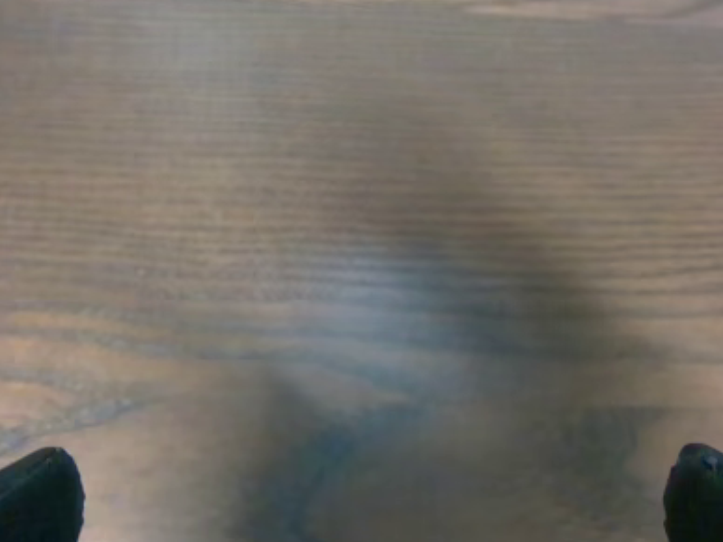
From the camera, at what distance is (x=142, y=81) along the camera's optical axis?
24.1 cm

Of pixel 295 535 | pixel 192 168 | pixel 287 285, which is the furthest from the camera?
pixel 192 168

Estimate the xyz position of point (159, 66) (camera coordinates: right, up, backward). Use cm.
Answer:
(-8.2, 8.3, -24.5)

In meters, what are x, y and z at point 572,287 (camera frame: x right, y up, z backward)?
(0.073, -0.006, -0.208)

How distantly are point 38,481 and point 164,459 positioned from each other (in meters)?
0.093

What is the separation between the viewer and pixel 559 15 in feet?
0.901

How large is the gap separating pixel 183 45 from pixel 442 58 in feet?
0.356

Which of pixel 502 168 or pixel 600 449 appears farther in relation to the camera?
pixel 502 168

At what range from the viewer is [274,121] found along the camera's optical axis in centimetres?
23.5

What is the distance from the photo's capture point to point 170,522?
0.166 m

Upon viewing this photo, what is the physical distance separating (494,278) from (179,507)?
12.2 centimetres

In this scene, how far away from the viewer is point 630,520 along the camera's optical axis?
0.173 meters

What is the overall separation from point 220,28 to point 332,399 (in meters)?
0.168

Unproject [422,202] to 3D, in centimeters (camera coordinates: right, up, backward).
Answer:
(2.2, 2.5, -22.1)

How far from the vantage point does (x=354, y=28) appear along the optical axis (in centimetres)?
26.3

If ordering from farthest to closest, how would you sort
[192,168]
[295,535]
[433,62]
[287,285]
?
1. [433,62]
2. [192,168]
3. [287,285]
4. [295,535]

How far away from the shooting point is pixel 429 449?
0.589ft

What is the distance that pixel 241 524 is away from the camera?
167 millimetres

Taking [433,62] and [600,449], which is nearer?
[600,449]

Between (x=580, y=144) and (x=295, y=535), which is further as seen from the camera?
(x=580, y=144)

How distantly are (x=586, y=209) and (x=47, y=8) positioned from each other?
23.8 cm

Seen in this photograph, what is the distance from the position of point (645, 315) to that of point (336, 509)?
0.121 metres

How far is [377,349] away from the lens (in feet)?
0.634
